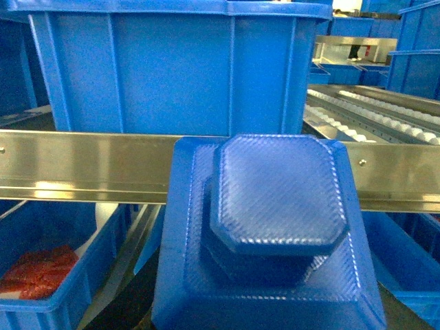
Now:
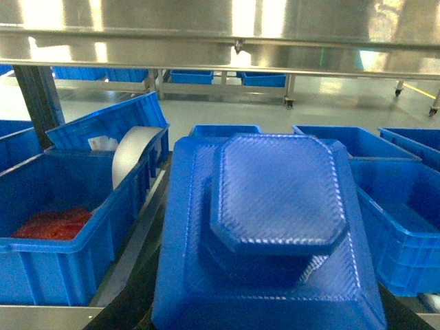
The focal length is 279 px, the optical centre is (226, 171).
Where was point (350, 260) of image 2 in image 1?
on the gripper
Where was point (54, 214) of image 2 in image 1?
[42, 254]
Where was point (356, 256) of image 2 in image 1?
on the gripper
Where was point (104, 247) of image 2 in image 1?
[82, 296]
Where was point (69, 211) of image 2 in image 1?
[56, 251]
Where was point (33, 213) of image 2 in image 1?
[22, 252]
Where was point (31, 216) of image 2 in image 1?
[21, 256]
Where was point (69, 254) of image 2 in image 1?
[46, 313]
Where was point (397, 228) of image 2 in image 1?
hidden
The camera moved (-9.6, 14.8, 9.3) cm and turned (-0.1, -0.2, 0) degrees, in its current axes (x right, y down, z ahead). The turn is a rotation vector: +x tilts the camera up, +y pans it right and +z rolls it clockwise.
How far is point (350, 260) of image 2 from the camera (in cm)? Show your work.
In image 1: it moves with the camera, so can't triangulate
Estimated depth ≈ 6.4 cm
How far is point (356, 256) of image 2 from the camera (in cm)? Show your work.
In image 1: it moves with the camera, so can't triangulate
Estimated depth ≈ 6.5 cm
